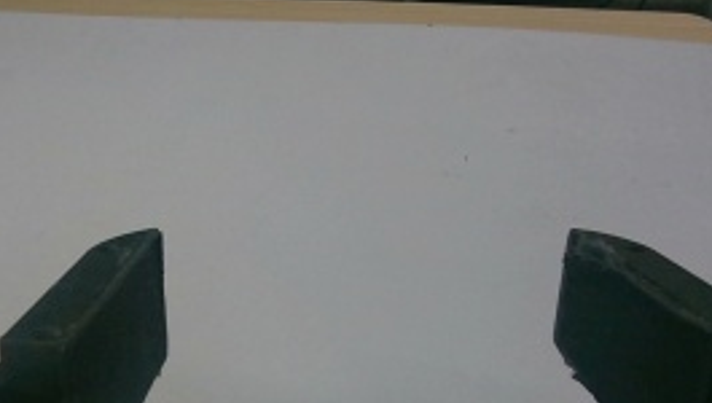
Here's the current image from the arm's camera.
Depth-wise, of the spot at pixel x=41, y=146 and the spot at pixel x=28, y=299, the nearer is the spot at pixel x=28, y=299.
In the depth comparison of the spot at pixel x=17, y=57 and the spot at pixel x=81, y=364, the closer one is the spot at pixel x=81, y=364.
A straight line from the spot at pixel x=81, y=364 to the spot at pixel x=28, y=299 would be 20.4 cm long.
